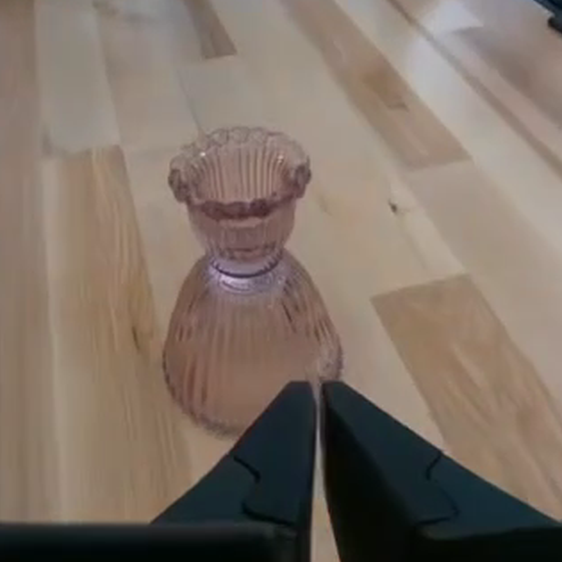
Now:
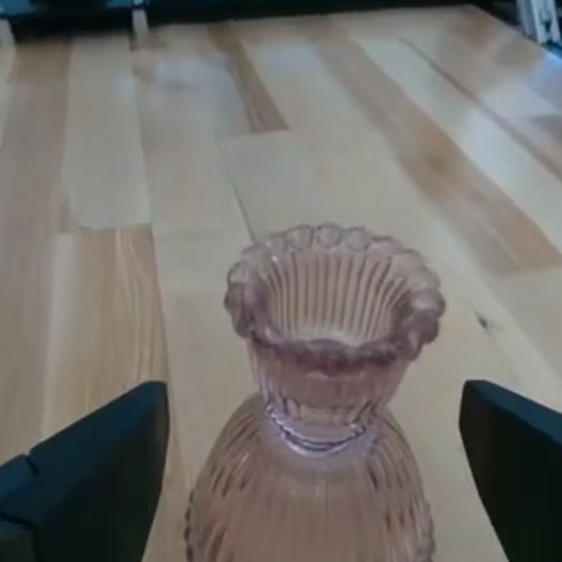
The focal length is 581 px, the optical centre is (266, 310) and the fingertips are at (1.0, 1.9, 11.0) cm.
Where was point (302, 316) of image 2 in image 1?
[225, 190]
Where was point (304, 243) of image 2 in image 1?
[223, 141]
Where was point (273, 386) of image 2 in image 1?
[208, 237]
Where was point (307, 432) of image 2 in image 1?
[236, 267]
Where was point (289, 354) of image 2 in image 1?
[210, 209]
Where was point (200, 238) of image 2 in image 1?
[163, 153]
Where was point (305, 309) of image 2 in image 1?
[227, 185]
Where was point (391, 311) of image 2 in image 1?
[282, 181]
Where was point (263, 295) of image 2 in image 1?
[195, 177]
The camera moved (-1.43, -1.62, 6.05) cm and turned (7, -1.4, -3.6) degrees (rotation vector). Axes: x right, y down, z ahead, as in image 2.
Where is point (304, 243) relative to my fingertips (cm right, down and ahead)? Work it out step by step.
Match in image 1: (223, 141)
Lens distortion: small
Corrected for the turn = (223, 141) rotated by (-7, 1.4, 3.6) degrees = (246, 214)
Parallax in x = 246 - 304 = -58 px
Pixels from centre = 246 - 266 = -20 px
Depth = (focal length * move right - pixels from centre * move ahead) / parallax = (581 * (-1.43) - (-20) * 6.05) / (-58) = (-830.83 - (-121)) / (-58) = -709.83 / (-58) = 12.2 cm
Right of the camera = (x - centre x) * depth / focal length = (304 - 266) * 12.2 / 581 = 0.8 cm
Down from the camera = (y - centre y) * depth / focal length = (243 - 310) * 12.2 / 581 = -1.4 cm
Offset = (right, down, depth) - fingertips = (0.8, -1.4, 12.2) - (1.0, 1.9, 11.0) = (-0.2, -3.3, 1.2) cm
If I closed now, would that point be between the fingertips? no
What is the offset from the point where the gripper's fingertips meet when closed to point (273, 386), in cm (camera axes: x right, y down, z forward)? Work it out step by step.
Match in image 1: (208, 237)
Lens distortion: small
Corrected for the turn = (208, 237) rotated by (-7, 1.4, 3.6) degrees = (225, 305)
Parallax in y = 305 - 386 = -81 px
Pixels from centre = 305 - 310 = -5 px
Depth = (focal length * move down - pixels from centre * move ahead) / parallax = (581 * (-1.62) - (-5) * 6.05) / (-81) = (-941.22 - (-30.25)) / (-81) = -910.97 / (-81) = 11.2 cm
Right of the camera = (x - centre x) * depth / focal length = (273 - 266) * 11.2 / 581 = 0.1 cm
Down from the camera = (y - centre y) * depth / focal length = (386 - 310) * 11.2 / 581 = 1.5 cm
Offset = (right, down, depth) - fingertips = (0.1, 1.5, 11.2) - (1.0, 1.9, 11.0) = (-0.9, -0.4, 0.2) cm
If I closed now, would that point be between the fingertips? yes
